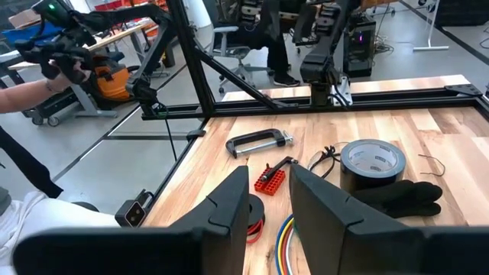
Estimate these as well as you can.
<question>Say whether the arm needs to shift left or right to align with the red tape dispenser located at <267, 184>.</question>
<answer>Hmm, right.</answer>
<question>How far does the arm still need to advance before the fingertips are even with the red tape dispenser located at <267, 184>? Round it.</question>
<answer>14 inches ahead.</answer>
